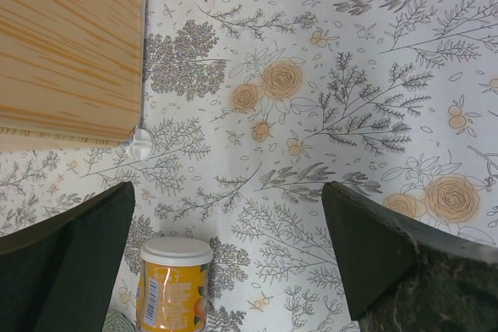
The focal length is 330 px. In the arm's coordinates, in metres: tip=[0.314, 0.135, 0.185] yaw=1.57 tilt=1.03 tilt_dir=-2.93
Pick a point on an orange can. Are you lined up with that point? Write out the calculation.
Orange can: pixel (172, 291)
Spot straight below the gripper: (291, 187)
Error right in the picture ~ -0.091 m
Error up in the picture ~ -0.087 m
Picture right, in the arm's axes = (cos(yaw), sin(yaw)) = (cos(1.57), sin(1.57)) = (0.001, 1.000)
Picture up, in the arm's axes = (-sin(yaw), cos(yaw)) = (-1.000, 0.001)
Move = error right * picture right + error up * picture up = -0.091 * (0.001, 1.000) + (-0.087) * (-1.000, 0.001) = (0.087, -0.091) m
Goal = tip + move = (0.314, 0.135) + (0.087, -0.091) = (0.401, 0.044) m
Distance to move = sqrt(0.087**2 + (-0.091)**2) = 0.126 m
Lined up (within 0.02 m)? 0.126 >= 0.02, so no
